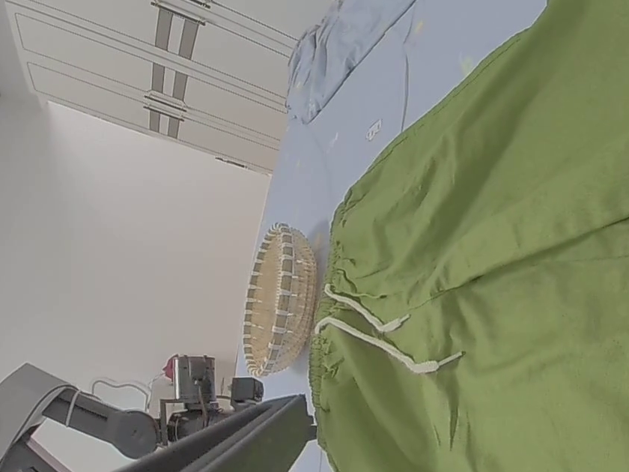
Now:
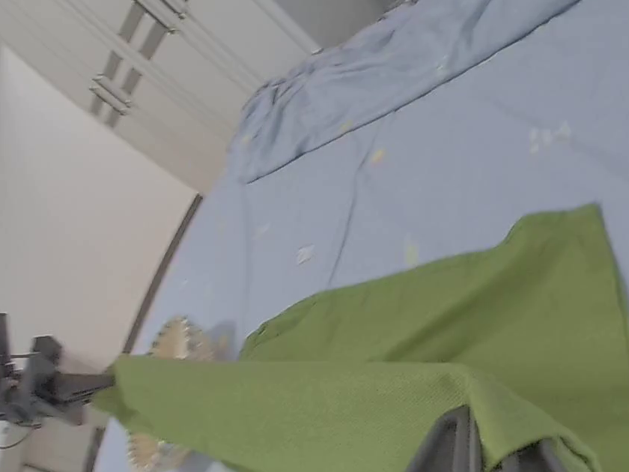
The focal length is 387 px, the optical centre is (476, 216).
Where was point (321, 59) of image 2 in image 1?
out of view
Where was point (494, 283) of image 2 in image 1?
[542, 31]
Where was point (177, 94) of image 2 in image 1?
[226, 82]
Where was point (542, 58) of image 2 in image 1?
out of view
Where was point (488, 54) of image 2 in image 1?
out of view
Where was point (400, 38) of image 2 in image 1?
out of view
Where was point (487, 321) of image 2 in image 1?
[545, 65]
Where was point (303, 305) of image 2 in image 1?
[380, 160]
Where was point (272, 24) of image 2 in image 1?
out of view
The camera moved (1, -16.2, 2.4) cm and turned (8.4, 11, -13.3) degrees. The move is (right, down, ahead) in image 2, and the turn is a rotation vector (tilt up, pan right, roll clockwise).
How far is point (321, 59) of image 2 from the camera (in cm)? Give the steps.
In image 1: out of view, so can't triangulate
Estimated depth ≈ 103.4 cm
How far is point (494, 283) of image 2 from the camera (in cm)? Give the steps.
In image 1: (542, 31)
Lens distortion: too large to triangulate
Estimated depth ≈ 32.8 cm
